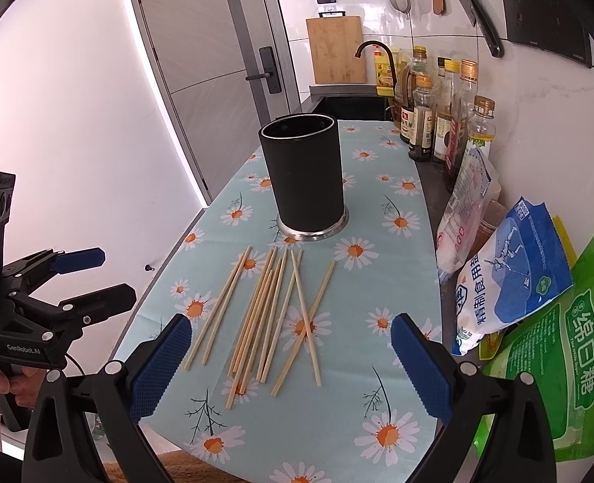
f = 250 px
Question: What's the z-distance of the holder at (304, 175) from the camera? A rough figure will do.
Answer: Its depth is about 31 cm.

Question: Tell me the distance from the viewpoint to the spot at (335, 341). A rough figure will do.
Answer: Maybe 26 cm.

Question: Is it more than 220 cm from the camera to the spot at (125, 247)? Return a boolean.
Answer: False

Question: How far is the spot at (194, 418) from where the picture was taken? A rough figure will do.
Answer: About 21 cm from the camera.

